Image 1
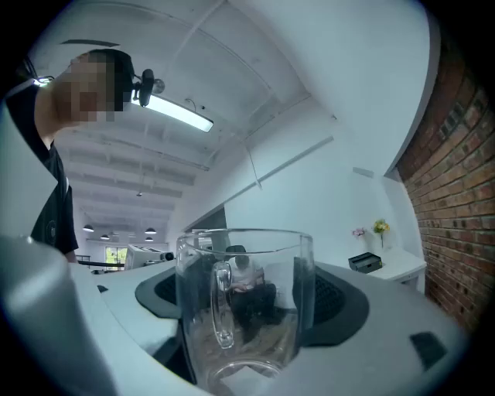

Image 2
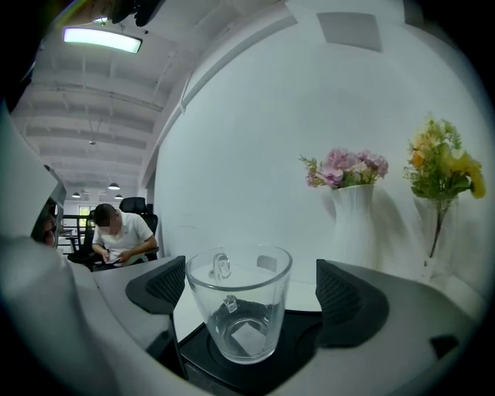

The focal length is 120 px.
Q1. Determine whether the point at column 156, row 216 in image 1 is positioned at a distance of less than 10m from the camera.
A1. Yes

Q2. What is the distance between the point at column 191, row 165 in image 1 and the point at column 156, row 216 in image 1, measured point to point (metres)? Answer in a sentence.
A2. The estimated distance from the point at column 156, row 216 in image 1 to the point at column 191, row 165 in image 1 is 3.93m.

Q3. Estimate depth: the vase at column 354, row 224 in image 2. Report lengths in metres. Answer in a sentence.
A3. The depth of the vase at column 354, row 224 in image 2 is 0.14m.

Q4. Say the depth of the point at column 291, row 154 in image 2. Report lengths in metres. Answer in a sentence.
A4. From where the picture was taken, the point at column 291, row 154 in image 2 is about 0.31m away.

